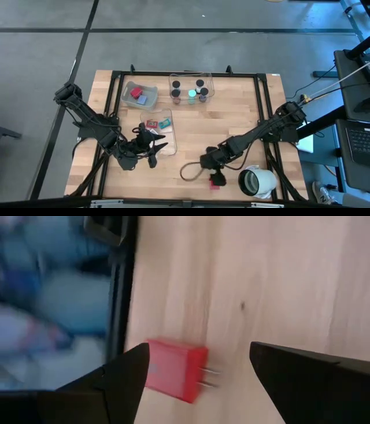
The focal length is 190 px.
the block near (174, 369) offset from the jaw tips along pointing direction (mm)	40
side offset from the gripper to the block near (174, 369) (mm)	left by 19
